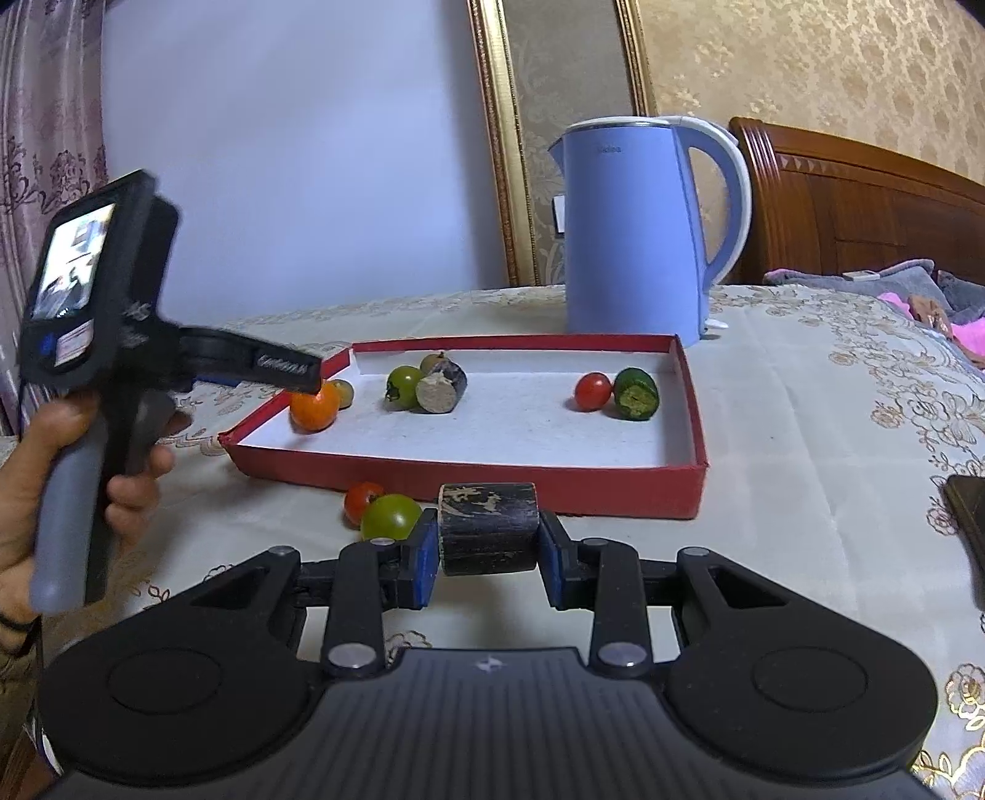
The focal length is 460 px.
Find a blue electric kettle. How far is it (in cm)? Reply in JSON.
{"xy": [638, 271], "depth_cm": 40.1}
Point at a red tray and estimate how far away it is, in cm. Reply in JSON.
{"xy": [514, 426], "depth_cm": 32.7}
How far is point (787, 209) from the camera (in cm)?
90.8
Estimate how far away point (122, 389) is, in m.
0.155
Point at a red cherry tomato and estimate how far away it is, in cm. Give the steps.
Location: (593, 390)
Endpoints: (593, 372), (593, 410)
Apparent span = 410 − 372 = 38 px
Physical span ≈ 2.7 cm
Distance from the camera = focal length × physical span ÷ apparent span = 460 × 2.7 ÷ 38 = 32.7 cm
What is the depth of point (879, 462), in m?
0.216
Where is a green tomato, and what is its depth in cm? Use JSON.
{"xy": [391, 515], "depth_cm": 21.3}
